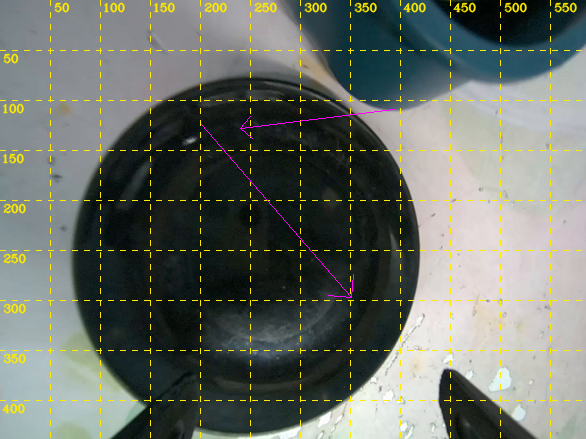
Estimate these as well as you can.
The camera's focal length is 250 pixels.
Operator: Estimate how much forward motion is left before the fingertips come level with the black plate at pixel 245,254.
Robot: 4.4 cm.
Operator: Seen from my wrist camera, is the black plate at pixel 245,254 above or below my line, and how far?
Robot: Up: 2.8 cm.
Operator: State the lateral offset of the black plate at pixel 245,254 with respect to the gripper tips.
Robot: Left: 3.4 cm.
